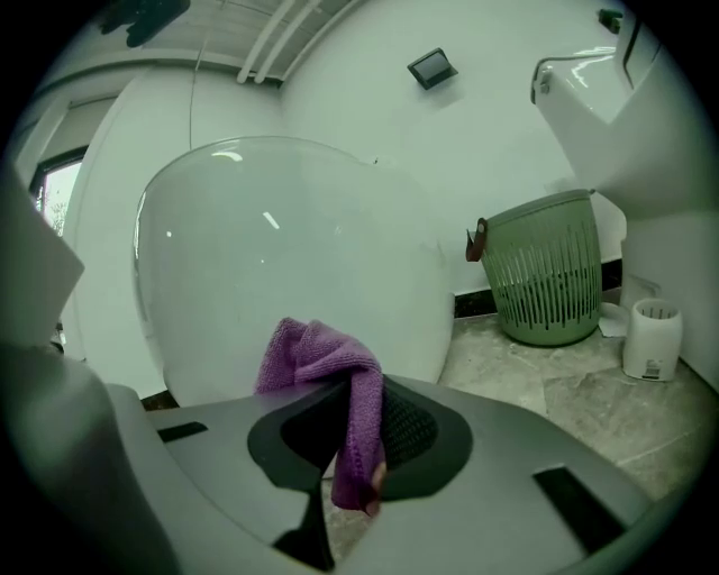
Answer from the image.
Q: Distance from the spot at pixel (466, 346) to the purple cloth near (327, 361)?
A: 47cm.
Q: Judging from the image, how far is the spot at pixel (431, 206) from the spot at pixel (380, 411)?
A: 76cm.
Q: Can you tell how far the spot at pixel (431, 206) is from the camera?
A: 65cm.
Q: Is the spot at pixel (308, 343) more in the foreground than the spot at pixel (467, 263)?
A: Yes.
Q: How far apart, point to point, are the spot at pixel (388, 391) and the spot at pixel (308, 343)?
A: 6cm.
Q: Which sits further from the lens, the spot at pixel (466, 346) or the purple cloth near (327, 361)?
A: The spot at pixel (466, 346).
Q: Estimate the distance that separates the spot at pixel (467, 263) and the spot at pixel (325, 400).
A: 71cm.
